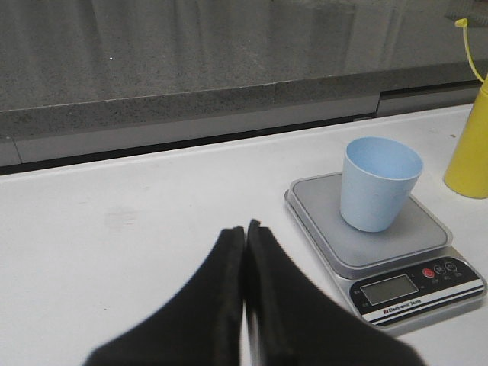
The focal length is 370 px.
In photo terms, if a rope tied to the cup is pulled leftwards, does the cup move toward the centre or away from the centre?
Answer:
toward the centre
In a top-bottom mirrored copy of this photo, which side shows the cup, right or left?
Answer:
right
For a grab at the centre of this view, which way would the grab be too far relative to the scale at <402, 277>, left or right?
Answer:
left
